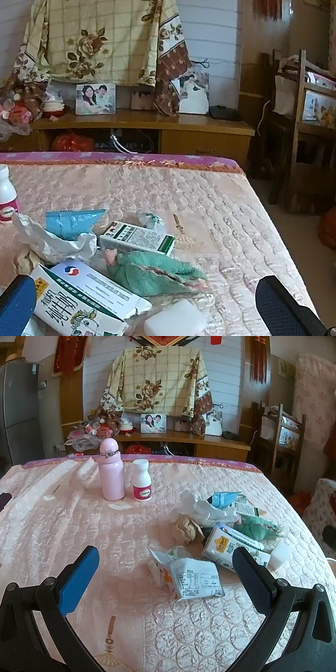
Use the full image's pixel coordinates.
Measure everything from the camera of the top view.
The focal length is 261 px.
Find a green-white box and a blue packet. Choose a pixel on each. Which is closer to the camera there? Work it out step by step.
Green-white box: at (137, 237), depth ≈ 38.5 cm
Blue packet: at (74, 219), depth ≈ 31.2 cm
Comparison: 31.2 < 38.5
Closer to the camera: blue packet
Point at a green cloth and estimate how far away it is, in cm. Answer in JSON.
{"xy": [157, 272], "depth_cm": 29.9}
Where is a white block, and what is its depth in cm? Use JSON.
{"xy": [174, 325], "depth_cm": 25.2}
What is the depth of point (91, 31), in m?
1.294
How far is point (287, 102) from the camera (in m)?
1.241
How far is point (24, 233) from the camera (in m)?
0.315
